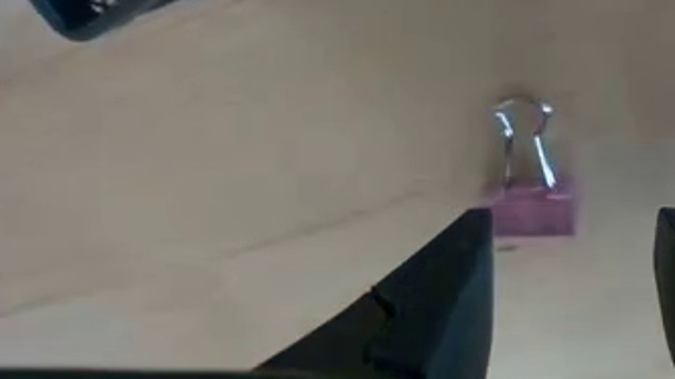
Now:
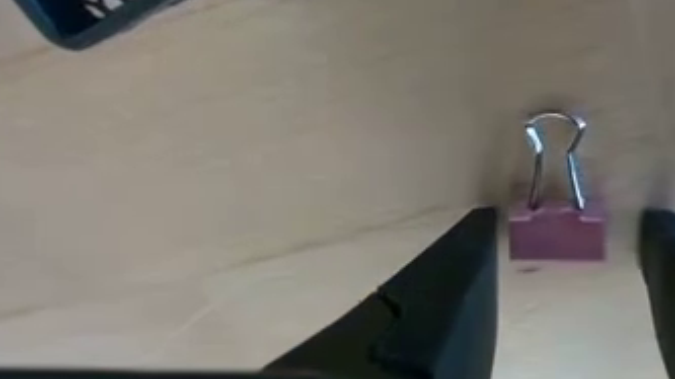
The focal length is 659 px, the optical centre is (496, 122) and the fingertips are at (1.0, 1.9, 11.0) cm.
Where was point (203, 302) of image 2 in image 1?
[214, 288]
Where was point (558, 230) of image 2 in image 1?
[530, 208]
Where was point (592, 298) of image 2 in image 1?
[568, 272]
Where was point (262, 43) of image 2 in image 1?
[256, 41]
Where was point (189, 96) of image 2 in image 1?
[192, 90]
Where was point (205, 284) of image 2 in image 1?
[215, 270]
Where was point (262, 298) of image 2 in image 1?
[268, 283]
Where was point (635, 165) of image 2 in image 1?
[597, 145]
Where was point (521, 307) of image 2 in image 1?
[504, 285]
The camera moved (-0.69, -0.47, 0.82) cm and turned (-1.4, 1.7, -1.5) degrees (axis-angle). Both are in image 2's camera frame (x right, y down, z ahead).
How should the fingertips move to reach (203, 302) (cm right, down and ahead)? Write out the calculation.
In image 1: (214, 288)
Lens distortion: small
With the camera's turn undone = (214, 288) rotated by (1.4, -1.7, 1.5) degrees = (188, 265)
Parallax in y = 265 − 302 = -37 px
Pixels from centre = 265 − 122 = 143 px
Depth = (focal length × move down − pixels from centre × move ahead) ÷ parallax = (659 × (-0.47) − 143 × 0.82) ÷ (-37) = (-309.73 − 117.26) ÷ (-37) = -426.99 ÷ (-37) = 11.5 cm
Right of the camera = (x − centre x) × depth ÷ focal length = (203 − 496) × 11.5 ÷ 659 = -5.1 cm
Down from the camera = (y − centre y) × depth ÷ focal length = (302 − 122) × 11.5 ÷ 659 = 3.1 cm
From the fingertips = (right, down, depth) − fingertips = (-5.1, 3.1, 11.5) − (1.0, 1.9, 11.0) = (-6.1, 1.2, 0.5) cm
Is that point where the fingertips would close? no
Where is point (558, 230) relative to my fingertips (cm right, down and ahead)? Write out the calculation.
In image 1: (530, 208)
Lens distortion: small
With the camera's turn undone = (530, 208) rotated by (1.4, -1.7, 1.5) degrees = (508, 192)
Parallax in x = 508 − 558 = -50 px
Pixels from centre = 508 − 496 = 12 px
Depth = (focal length × move right − pixels from centre × move ahead) ÷ parallax = (659 × (-0.69) − 12 × 0.82) ÷ (-50) = (-454.71 − 9.84) ÷ (-50) = -464.55 ÷ (-50) = 9.3 cm
Right of the camera = (x − centre x) × depth ÷ focal length = (558 − 496) × 9.3 ÷ 659 = 0.9 cm
Down from the camera = (y − centre y) × depth ÷ focal length = (230 − 122) × 9.3 ÷ 659 = 1.5 cm
From the fingertips = (right, down, depth) − fingertips = (0.9, 1.5, 9.3) − (1.0, 1.9, 11.0) = (-0.1, -0.4, -1.7) cm
Is that point where the fingertips would close? yes
